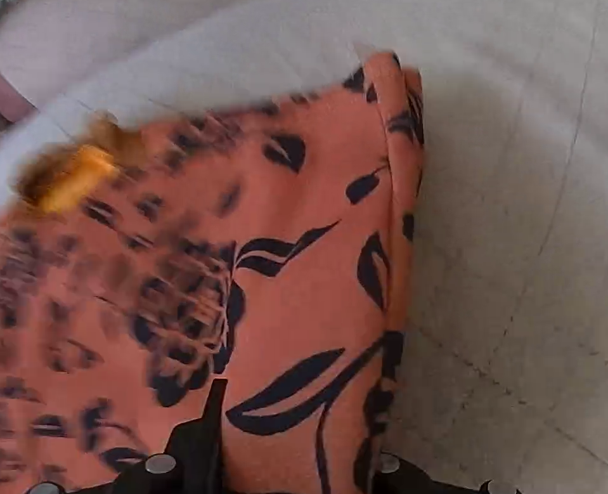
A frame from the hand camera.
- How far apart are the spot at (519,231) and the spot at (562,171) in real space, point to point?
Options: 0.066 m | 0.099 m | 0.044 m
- 0.044 m
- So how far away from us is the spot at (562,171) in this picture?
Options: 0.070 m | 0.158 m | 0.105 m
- 0.158 m
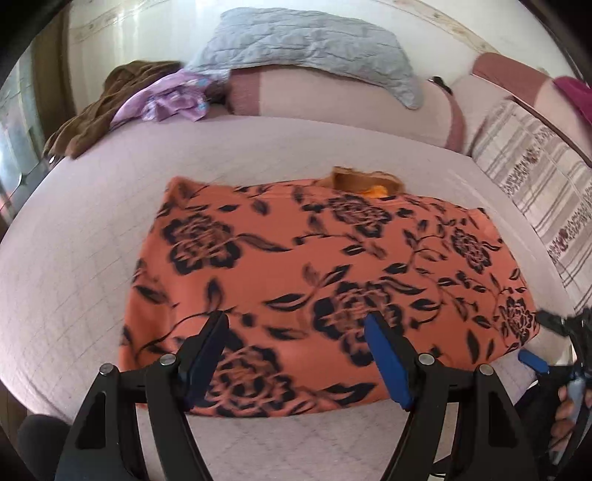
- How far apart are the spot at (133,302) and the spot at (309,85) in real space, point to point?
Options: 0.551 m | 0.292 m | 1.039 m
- 0.551 m
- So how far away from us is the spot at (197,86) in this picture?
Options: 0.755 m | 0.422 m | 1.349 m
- 0.422 m
